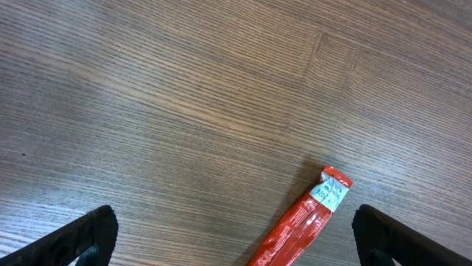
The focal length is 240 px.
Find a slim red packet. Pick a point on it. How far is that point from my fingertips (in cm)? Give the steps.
Where the fingertips would meet: at (234, 218), depth ≈ 9.5 cm
Slim red packet: at (296, 232), depth ≈ 19.8 cm
Forward = object depth − fingertip depth = 19.8 − 9.5 = 10.3 cm
Right of the fingertips ≈ 5.0 cm
Down from the fingertips ≈ 4.8 cm
Total distance = √(forward² + right² + down²) = √(10.3² + 5.0² + 4.8²) = 12.4 cm
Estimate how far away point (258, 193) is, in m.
0.201
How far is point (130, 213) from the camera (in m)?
0.186
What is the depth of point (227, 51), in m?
0.182
